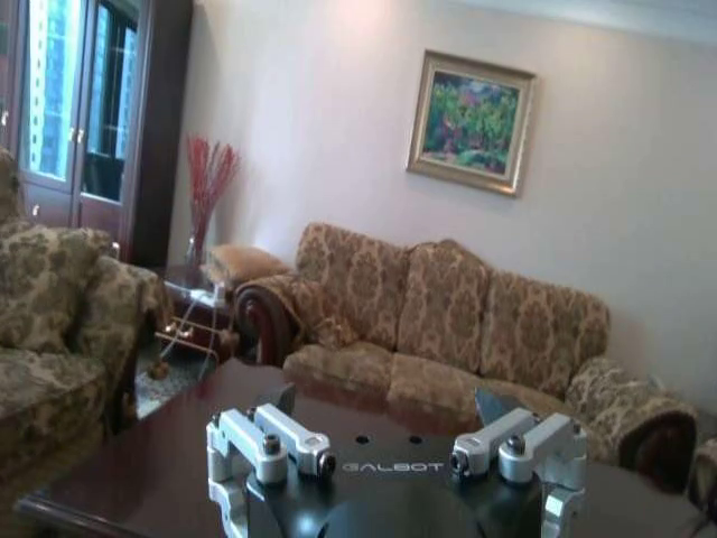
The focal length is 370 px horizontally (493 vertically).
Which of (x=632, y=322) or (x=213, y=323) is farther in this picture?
(x=632, y=322)

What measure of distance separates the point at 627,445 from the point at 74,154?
3.59 meters

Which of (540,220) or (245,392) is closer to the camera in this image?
(245,392)

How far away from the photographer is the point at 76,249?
1382 mm

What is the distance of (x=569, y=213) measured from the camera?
2550mm

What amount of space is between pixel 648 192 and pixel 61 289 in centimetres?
330.2

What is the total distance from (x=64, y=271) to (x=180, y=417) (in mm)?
754

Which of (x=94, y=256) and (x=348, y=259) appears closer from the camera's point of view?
(x=94, y=256)

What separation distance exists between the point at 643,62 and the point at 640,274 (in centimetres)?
107.6

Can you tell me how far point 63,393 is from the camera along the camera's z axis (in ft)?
3.68

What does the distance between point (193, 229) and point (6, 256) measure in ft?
4.53

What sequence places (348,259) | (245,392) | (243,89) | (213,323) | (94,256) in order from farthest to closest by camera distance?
(243,89), (348,259), (213,323), (94,256), (245,392)

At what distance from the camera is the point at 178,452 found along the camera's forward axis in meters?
0.87

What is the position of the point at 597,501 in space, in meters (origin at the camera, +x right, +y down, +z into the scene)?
(0.715, 0.525, 1.100)

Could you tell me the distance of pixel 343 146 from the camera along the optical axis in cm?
273.4

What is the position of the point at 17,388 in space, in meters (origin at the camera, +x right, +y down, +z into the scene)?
(-1.006, 0.254, 1.049)

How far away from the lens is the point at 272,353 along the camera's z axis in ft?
6.23

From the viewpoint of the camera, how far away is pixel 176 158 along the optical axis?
2901 millimetres

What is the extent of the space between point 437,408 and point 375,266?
3.022 feet

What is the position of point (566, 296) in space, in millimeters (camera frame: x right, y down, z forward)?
(1291, 114, 2303)

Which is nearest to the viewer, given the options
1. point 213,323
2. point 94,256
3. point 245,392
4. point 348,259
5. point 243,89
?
point 245,392

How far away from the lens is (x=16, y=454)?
100.6 centimetres

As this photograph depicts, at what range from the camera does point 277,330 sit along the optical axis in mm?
1897
